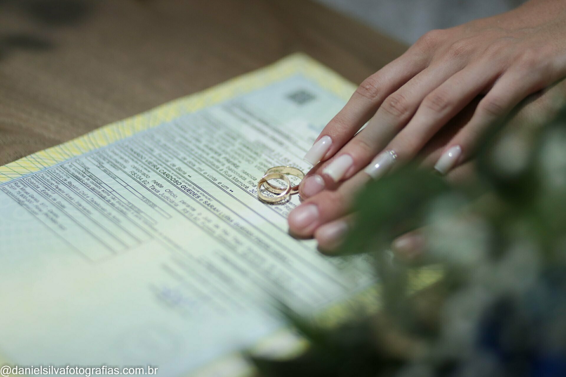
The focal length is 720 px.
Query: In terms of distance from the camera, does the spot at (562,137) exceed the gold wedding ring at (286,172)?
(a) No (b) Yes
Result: a
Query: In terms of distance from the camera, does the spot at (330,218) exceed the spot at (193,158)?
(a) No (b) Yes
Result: a
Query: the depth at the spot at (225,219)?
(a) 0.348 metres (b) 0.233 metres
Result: a
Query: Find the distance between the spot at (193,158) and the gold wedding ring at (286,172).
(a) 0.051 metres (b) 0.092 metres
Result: a
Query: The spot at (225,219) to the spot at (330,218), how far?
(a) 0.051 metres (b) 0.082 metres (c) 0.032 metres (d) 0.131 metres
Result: a
